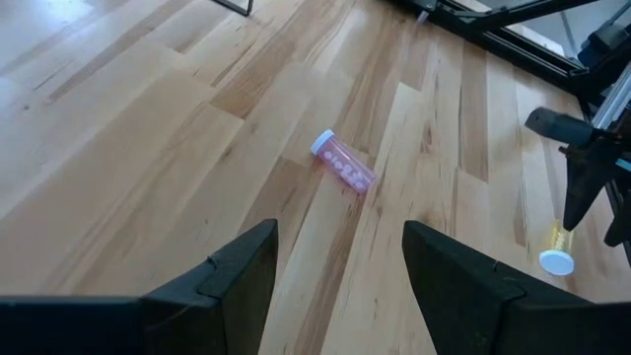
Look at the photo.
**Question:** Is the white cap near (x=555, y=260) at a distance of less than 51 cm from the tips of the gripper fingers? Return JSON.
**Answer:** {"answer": true}

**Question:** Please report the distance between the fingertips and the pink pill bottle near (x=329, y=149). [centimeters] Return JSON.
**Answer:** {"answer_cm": 19.0}

